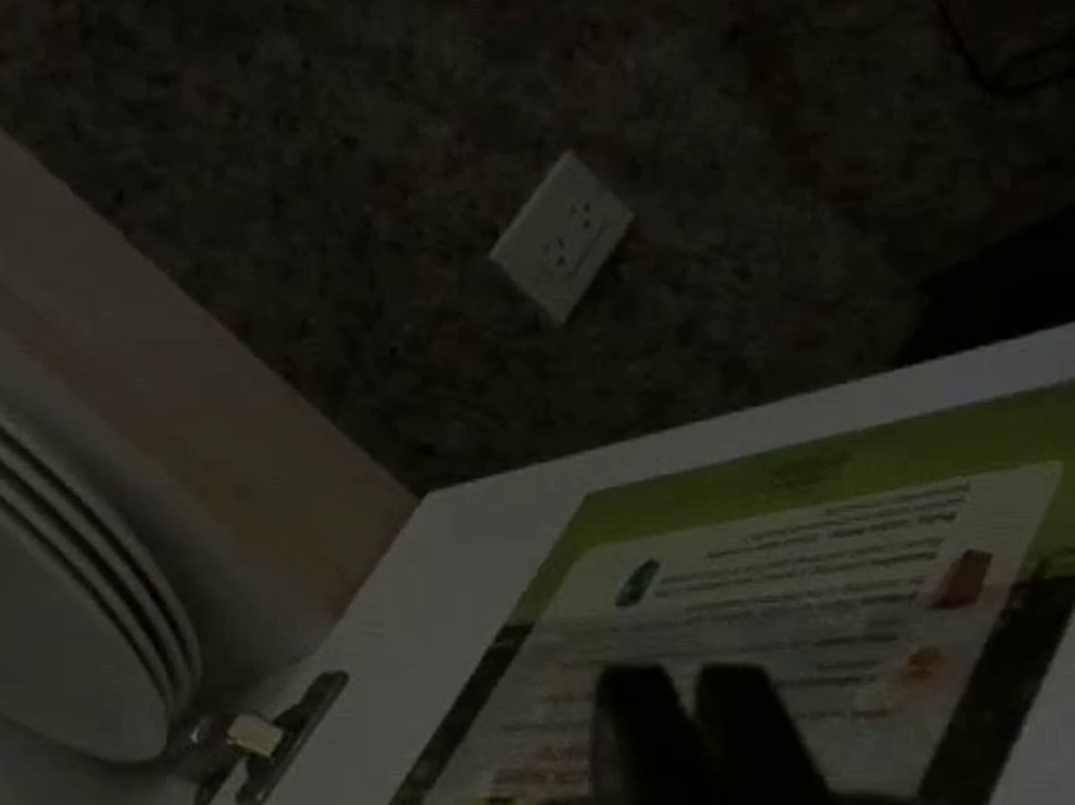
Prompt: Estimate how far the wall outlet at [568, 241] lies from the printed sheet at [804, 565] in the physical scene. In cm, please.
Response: 69.0 cm

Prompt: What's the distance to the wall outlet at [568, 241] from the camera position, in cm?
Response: 105.7 cm

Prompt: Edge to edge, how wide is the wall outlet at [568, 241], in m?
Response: 0.070 m

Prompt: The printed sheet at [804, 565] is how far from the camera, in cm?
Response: 41.4 cm

